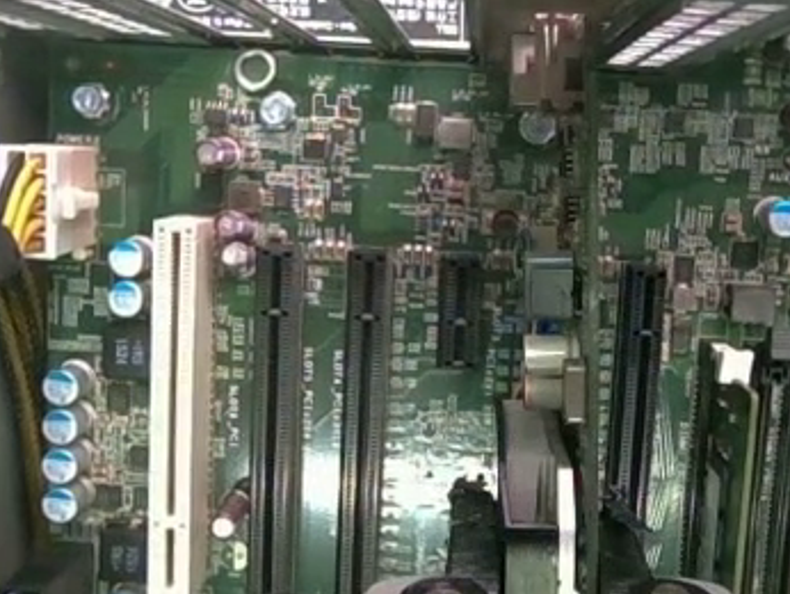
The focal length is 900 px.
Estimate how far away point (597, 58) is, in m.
0.182
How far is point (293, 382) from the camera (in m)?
0.208
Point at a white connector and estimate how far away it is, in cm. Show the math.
Position in the image: (183, 302)
Edges: (149, 411), (210, 412)
Size in the image = sqrt((210 - 149)^2 + (412 - 411)^2) = 61 px
True size ≈ 1.3 cm
Depth = focal length * true size / size in the image = 900 * 1.3 / 61 = 19.2 cm
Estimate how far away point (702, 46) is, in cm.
15.4
